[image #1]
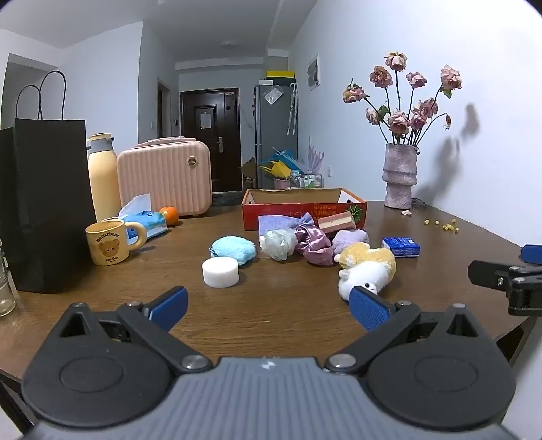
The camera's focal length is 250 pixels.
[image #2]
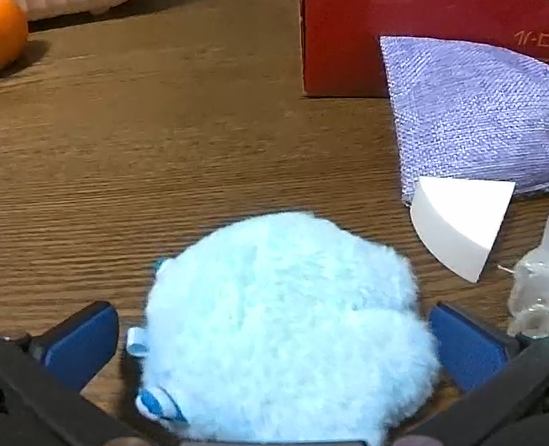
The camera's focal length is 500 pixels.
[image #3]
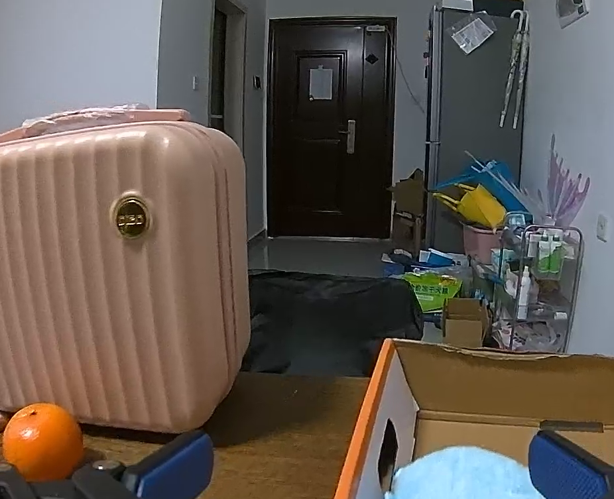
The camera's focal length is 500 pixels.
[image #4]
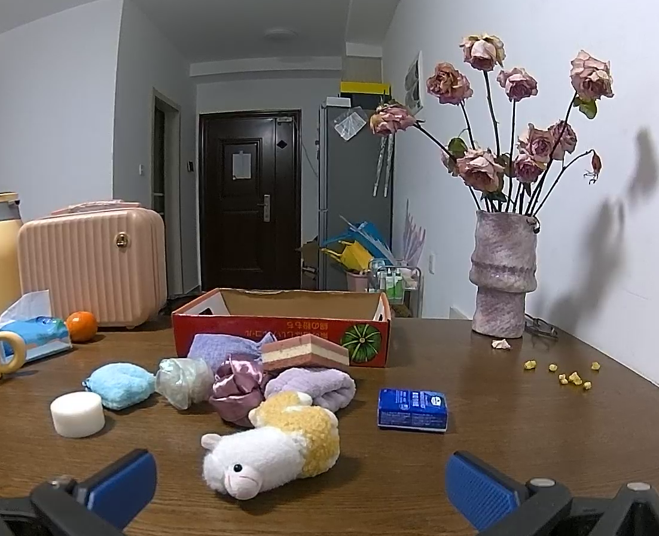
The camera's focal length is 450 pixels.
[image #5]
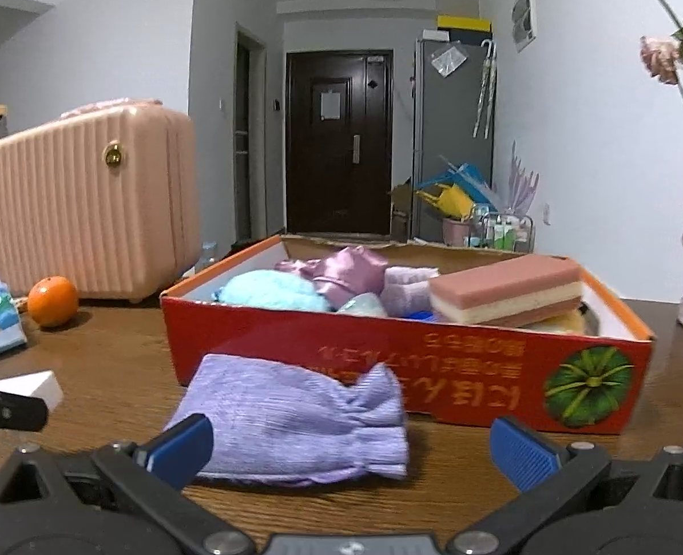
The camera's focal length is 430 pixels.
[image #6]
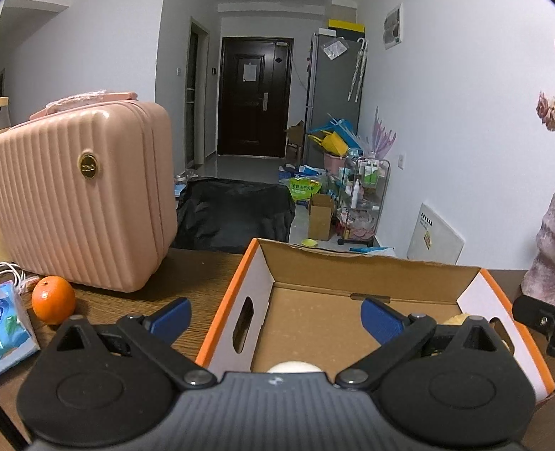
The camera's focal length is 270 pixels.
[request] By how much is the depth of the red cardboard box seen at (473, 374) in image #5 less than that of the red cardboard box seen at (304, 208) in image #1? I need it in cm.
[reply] 39.8 centimeters
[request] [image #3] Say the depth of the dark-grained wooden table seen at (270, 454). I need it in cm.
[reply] 34.7 centimeters
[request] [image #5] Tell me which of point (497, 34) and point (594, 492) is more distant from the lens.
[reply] Point (497, 34)
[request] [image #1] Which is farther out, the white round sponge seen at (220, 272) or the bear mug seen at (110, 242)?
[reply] The bear mug
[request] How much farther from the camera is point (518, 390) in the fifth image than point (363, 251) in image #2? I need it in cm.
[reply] 8.1 centimeters
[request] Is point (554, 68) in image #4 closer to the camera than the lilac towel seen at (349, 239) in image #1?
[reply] No
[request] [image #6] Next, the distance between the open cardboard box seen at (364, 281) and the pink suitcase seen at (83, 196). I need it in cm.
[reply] 35.5 centimeters
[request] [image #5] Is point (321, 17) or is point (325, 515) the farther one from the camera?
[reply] Point (321, 17)
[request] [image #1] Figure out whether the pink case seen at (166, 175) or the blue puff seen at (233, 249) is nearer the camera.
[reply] The blue puff
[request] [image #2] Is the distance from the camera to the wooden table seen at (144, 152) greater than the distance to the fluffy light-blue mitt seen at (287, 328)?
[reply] Yes
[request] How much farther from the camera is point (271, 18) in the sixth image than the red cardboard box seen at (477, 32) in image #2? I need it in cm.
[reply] 317.0 centimeters
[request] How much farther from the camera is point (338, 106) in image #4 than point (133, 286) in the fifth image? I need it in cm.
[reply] 283.5 centimeters
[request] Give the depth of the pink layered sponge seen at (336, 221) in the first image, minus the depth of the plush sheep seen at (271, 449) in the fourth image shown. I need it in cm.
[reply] 18.7 centimeters
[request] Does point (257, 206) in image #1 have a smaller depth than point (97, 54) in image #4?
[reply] Yes
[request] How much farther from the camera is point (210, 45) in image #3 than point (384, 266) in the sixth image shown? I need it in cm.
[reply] 285.0 centimeters
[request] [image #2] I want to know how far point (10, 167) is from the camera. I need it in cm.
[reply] 23.6 centimeters
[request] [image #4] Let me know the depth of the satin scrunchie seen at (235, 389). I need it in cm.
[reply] 43.7 centimeters
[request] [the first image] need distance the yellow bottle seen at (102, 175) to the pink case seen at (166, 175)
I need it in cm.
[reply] 23.5 centimeters
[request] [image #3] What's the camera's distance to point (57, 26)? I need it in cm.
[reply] 242.2 centimeters
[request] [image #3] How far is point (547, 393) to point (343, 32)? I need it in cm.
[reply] 452.9 centimeters
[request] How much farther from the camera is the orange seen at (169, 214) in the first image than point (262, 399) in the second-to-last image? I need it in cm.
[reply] 47.9 centimeters
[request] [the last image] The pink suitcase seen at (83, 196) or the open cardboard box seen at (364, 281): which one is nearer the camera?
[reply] The pink suitcase
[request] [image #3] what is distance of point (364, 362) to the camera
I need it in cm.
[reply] 112.7 centimeters
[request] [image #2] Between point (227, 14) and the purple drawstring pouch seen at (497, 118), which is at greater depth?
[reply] Point (227, 14)
